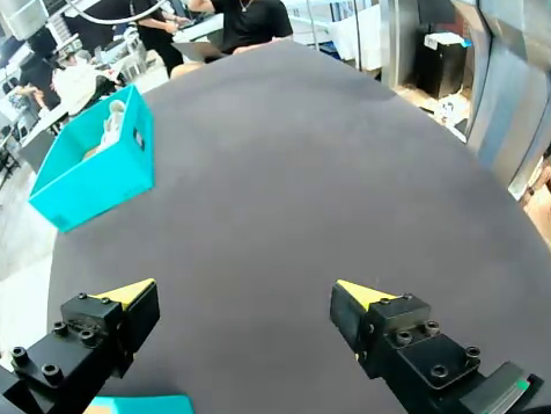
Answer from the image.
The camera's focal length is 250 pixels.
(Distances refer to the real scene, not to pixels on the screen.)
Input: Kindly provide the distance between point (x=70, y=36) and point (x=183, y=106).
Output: Straight-line distance, point (x=70, y=36) to point (x=183, y=106): 564.0 cm.
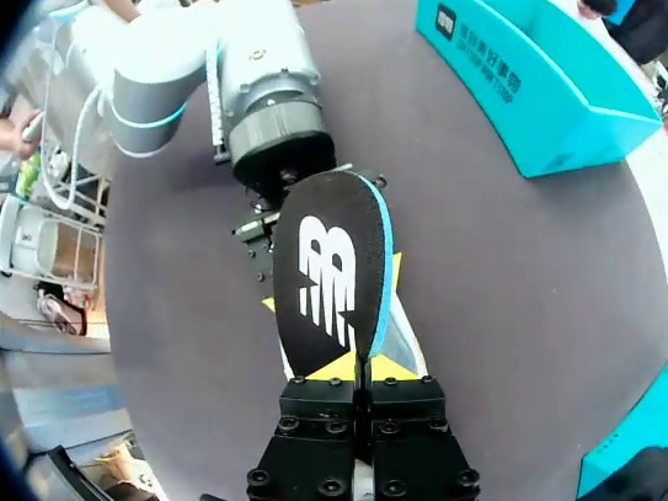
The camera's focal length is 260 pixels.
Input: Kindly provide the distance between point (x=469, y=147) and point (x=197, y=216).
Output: Straight-line distance, point (x=469, y=147) to point (x=197, y=216): 34.9 cm.
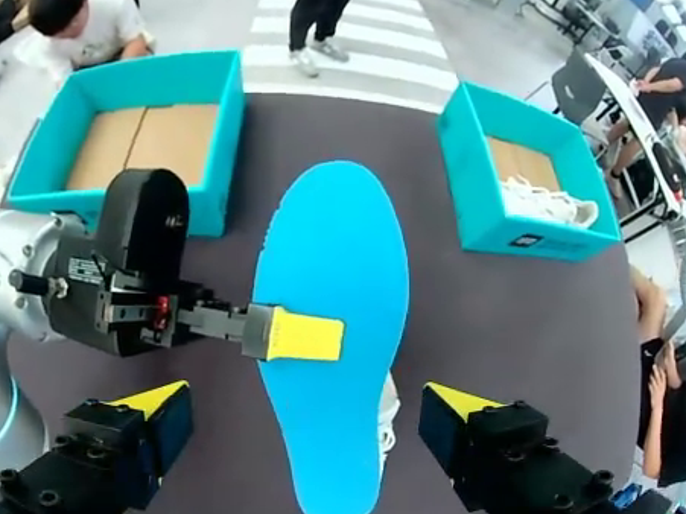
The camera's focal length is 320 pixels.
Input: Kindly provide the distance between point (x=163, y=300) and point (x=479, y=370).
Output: Straight-line distance, point (x=163, y=300) to point (x=479, y=370): 50.3 cm.
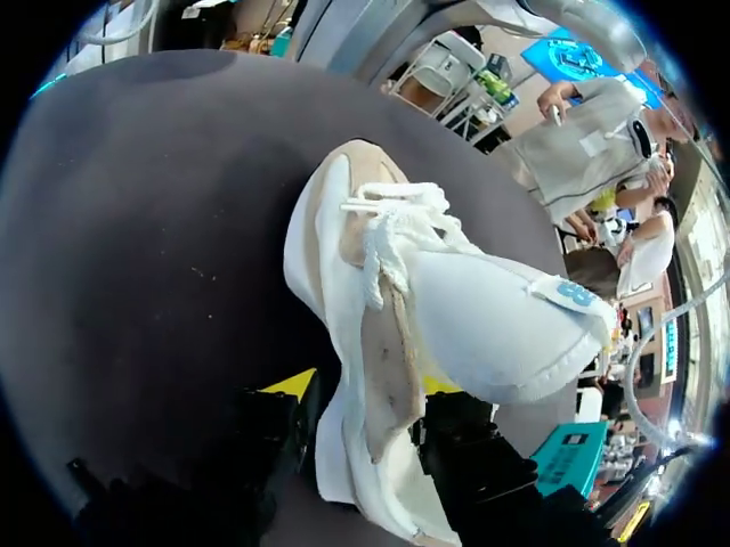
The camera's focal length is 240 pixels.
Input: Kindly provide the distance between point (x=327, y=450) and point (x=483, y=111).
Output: Straight-line distance, point (x=327, y=450) to point (x=483, y=111): 221.9 cm.
